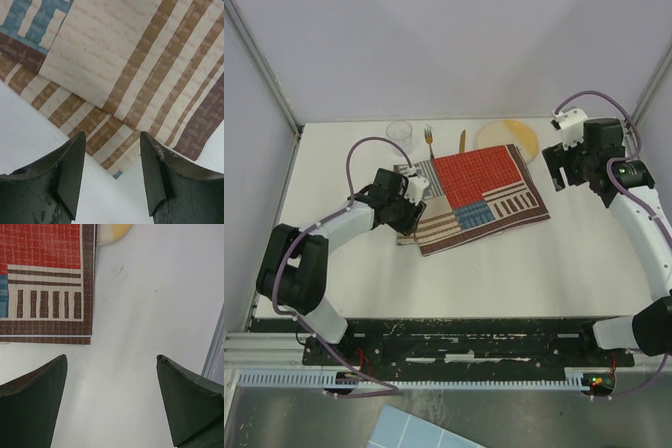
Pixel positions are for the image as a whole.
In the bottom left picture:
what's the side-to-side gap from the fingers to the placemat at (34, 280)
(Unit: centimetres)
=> Left 15.2 centimetres.
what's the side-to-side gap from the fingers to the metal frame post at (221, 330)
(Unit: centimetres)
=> Right 28.6 centimetres.
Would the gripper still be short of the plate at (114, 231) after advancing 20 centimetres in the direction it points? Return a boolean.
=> True
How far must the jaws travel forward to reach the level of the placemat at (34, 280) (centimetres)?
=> About 22.8 centimetres.
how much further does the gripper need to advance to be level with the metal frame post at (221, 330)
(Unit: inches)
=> About 9.1 inches.
